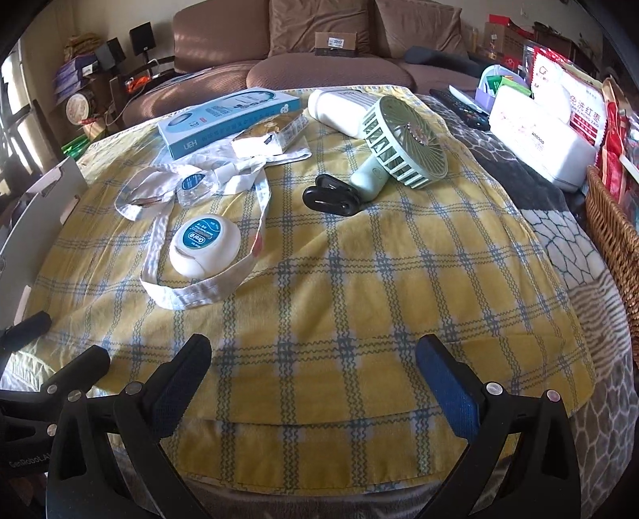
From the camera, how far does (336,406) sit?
9.4 centimetres

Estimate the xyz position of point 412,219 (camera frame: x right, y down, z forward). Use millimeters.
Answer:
(66, -29, 164)

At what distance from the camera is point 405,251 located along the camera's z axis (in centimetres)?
14.8

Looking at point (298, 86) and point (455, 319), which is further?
point (298, 86)

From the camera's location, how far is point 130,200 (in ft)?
0.588

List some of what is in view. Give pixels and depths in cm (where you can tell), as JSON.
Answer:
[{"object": "round white floss case", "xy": [204, 243], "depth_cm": 13.4}, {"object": "white tissue pack", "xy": [536, 146]}, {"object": "gold-and-white packet", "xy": [270, 134], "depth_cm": 19.1}, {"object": "wicker basket", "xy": [612, 222]}, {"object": "mint green handheld fan", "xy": [404, 142], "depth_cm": 15.5}]

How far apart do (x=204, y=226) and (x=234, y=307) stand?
0.188ft

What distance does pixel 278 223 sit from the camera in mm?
165

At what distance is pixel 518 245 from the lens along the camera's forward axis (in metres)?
0.147

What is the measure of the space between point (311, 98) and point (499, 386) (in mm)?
321

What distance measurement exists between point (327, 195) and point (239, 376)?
0.398ft

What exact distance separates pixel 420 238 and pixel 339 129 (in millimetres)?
163

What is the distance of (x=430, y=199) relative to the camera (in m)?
0.178

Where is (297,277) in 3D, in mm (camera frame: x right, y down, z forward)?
(-12, 10, 134)

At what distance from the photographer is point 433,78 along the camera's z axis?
726 millimetres

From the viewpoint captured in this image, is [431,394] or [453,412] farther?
[431,394]

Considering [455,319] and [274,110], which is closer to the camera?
[455,319]

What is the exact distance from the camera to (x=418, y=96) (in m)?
0.401
